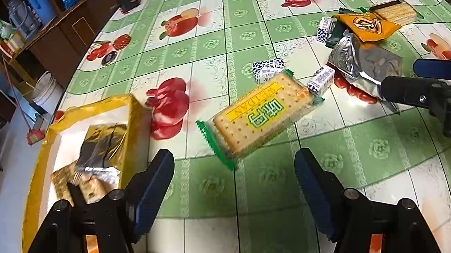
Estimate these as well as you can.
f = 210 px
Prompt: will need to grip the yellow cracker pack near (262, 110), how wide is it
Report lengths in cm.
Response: It's about 5 centimeters across.

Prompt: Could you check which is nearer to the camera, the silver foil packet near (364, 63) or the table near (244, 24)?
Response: The silver foil packet, by the look of it.

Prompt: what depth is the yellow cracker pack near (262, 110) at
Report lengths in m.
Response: It's about 0.18 meters away.

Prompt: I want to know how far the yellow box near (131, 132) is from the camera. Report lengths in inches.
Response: I'd say 7 inches.

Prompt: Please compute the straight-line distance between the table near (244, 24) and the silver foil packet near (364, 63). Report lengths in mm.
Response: Just about 186 millimeters.

